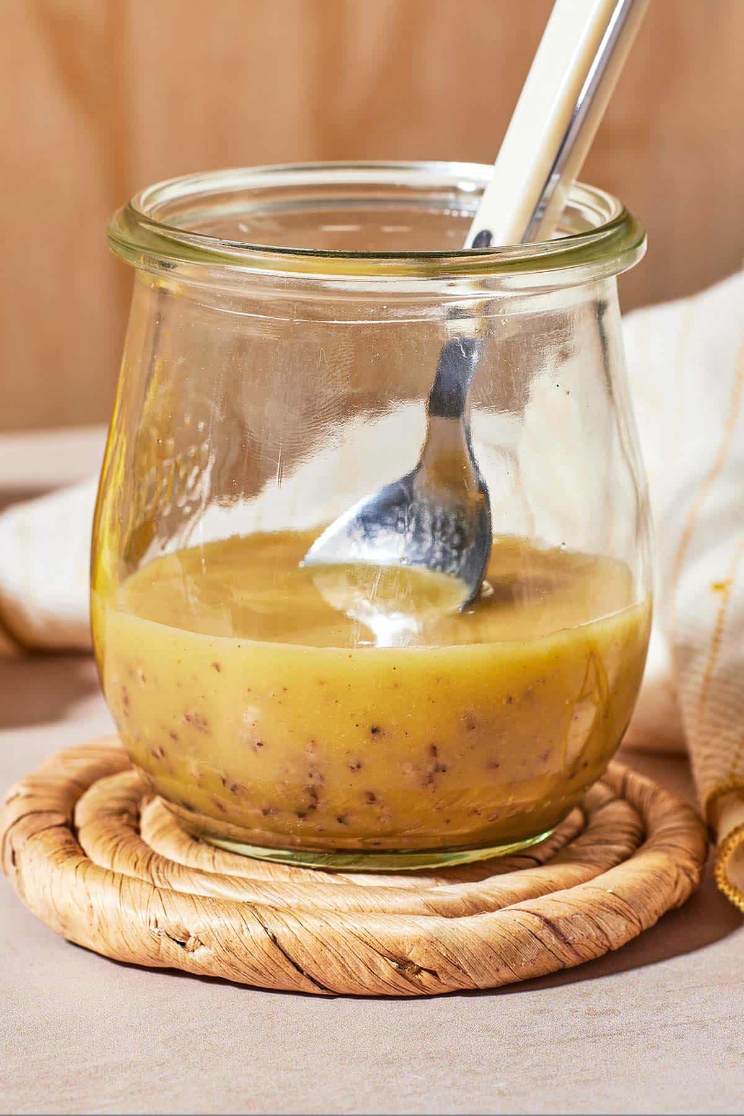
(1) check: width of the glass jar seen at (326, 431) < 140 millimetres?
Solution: Yes
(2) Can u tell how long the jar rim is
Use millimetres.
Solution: 68
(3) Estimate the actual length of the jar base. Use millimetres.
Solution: 46
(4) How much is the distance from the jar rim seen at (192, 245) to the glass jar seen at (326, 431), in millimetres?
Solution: 29
